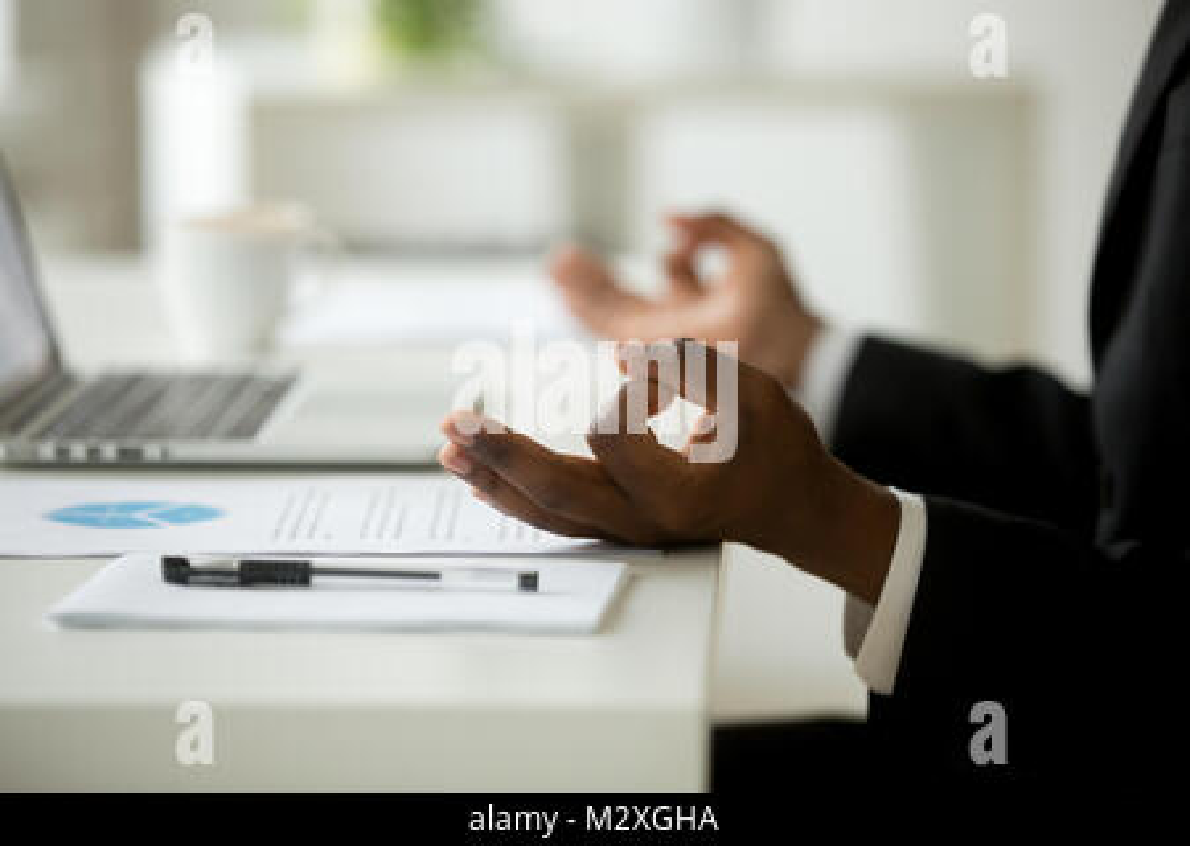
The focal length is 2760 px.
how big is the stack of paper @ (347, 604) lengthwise Roughly 20.2 cm.
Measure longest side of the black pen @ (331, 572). Roughly 13.9 cm.
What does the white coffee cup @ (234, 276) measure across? Roughly 7.8 cm.
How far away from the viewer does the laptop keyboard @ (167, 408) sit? Roughly 130.9 cm.
